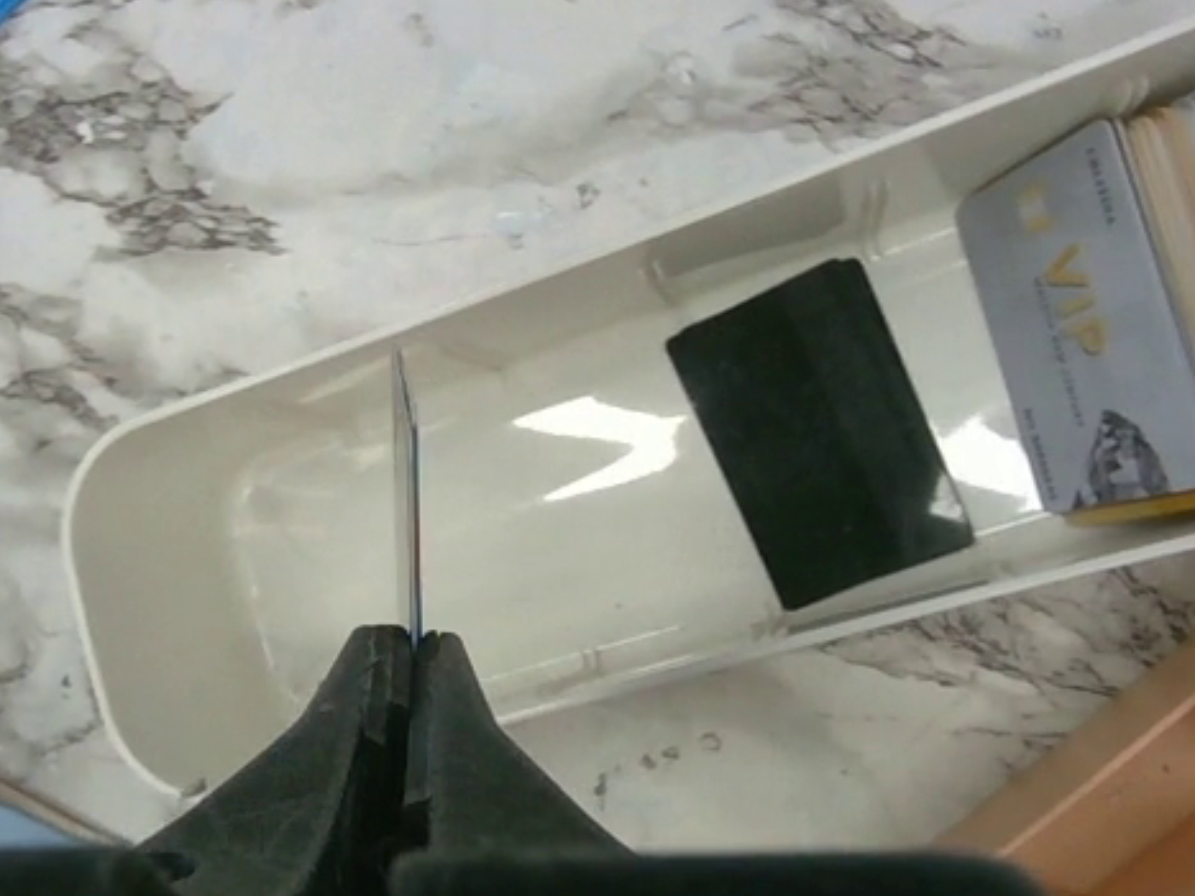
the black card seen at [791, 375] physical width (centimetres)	5.5
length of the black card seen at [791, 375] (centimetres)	8.5
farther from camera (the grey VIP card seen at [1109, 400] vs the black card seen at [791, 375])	black card
